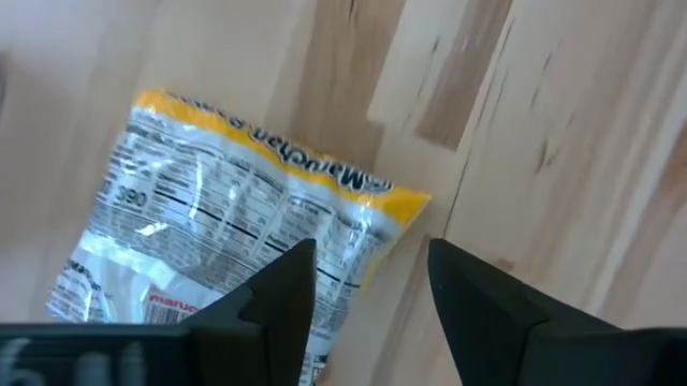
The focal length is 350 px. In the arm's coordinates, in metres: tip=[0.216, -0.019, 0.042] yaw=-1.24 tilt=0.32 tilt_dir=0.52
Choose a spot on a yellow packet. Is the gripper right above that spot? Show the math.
Yellow packet: at (231, 257)
Where the gripper would land: (376, 240)
Gap right in the image ≈ -0.054 m
Gap up in the image ≈ -0.005 m
Image right, in the arm's axes = (cos(yaw), sin(yaw)) = (cos(-1.24), sin(-1.24)) = (0.325, -0.946)
Image up, in the arm's axes = (-sin(yaw), cos(yaw)) = (0.946, 0.325)
Move = gap right · image right + gap up · image up = -0.054 · (0.325, -0.946) + (-0.005) · (0.946, 0.325) = (-0.022, 0.049) m
New position = tip + move = (0.216, -0.019) + (-0.022, 0.049) = (0.194, 0.030) m
Distance to move = √((-0.022)² + 0.049²) = 0.054 m
Lined up (within 0.02 m)? 0.054 ≥ 0.02, so no
